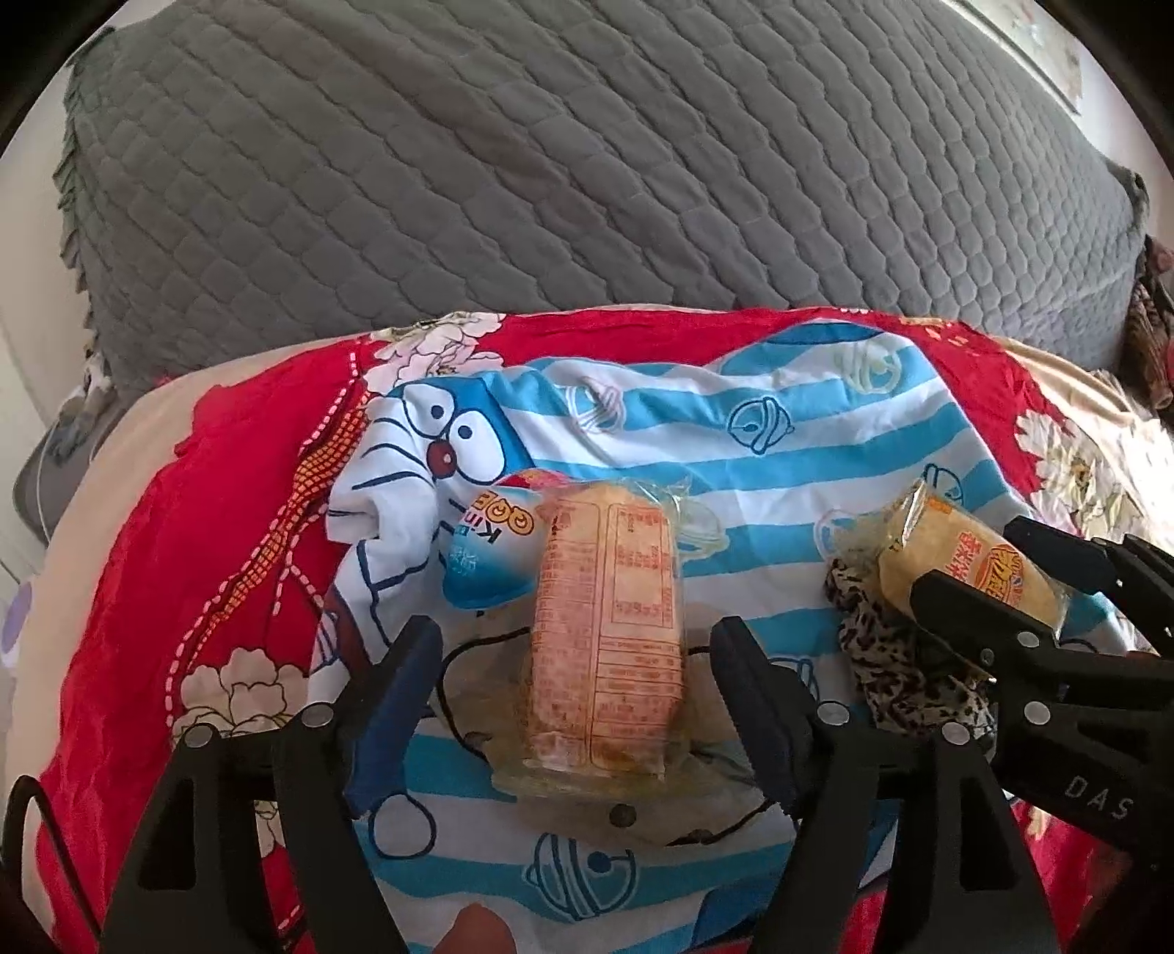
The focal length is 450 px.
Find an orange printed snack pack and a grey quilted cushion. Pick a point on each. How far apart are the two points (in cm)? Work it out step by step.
Orange printed snack pack: pixel (605, 687), depth ≈ 10.0 cm
Grey quilted cushion: pixel (271, 173), depth ≈ 26.6 cm
Gap across the image ≈ 46.5 cm
Depth gap = 26.6 - 10.0 = 16.6 cm
Distance = √(gap across the image² + depth gap²) = √(46.5² + 16.6²) = 49.4 cm
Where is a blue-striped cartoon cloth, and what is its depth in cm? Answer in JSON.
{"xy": [813, 425], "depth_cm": 20.8}
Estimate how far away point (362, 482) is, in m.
0.170
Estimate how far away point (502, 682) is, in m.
0.129
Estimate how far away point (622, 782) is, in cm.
9.6
